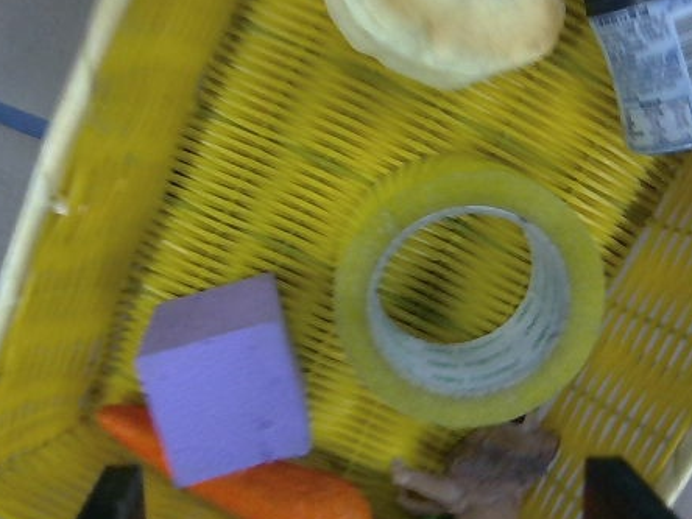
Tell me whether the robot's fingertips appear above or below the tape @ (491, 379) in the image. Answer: In the image, the robot's fingertips are below the tape @ (491, 379).
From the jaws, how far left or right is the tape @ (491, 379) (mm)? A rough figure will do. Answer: The lateral move that lines the hand up with the tape is 68 millimeters to the right.
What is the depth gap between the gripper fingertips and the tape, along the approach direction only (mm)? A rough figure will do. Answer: Measured along the approach axis, the fingertips are short of the tape by 150 millimeters.
